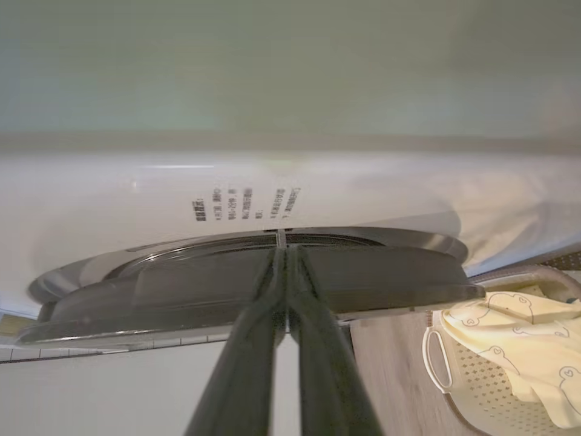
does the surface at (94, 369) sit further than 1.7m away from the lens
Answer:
no
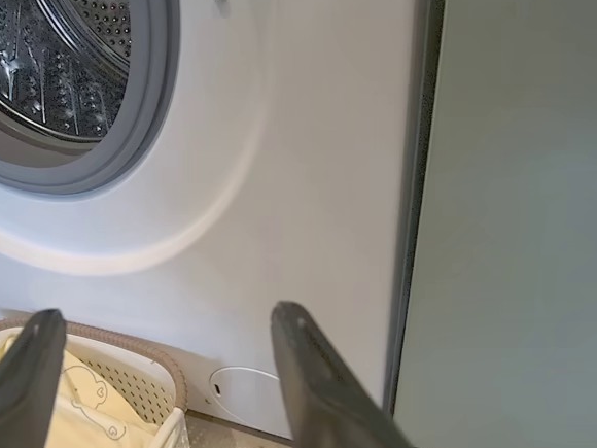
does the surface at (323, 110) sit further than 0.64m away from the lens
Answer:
no
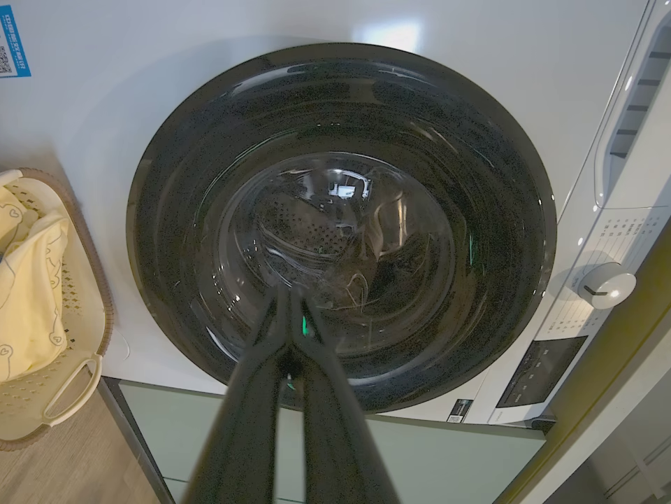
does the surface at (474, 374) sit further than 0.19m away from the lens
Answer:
yes
